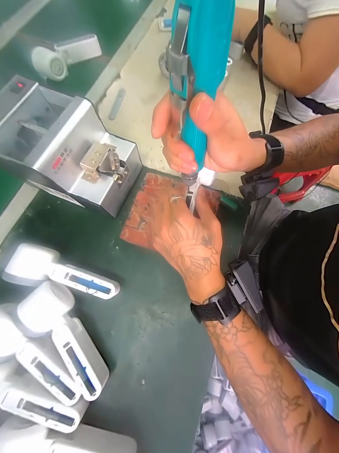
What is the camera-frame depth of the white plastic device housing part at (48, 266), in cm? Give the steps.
Edges: (5, 267), (119, 287)
Physical size parallel to the image plane ≈ 18.3 cm
Apparent size = √((119 − 5)² + (287 − 267)²) = 116 px
Focal length ≈ 190 px
Depth = focal length × physical size ÷ apparent size = 190 × 18.3 ÷ 116 = 30.0 cm
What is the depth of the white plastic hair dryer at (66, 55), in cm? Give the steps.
Edges: (33, 66), (101, 51)
Physical size parallel to the image plane ≈ 17.5 cm
Apparent size = √((101 − 33)² + (66 − 51)²) = 70 px
Depth = focal length × physical size ÷ apparent size = 190 × 17.5 ÷ 70 = 47.5 cm
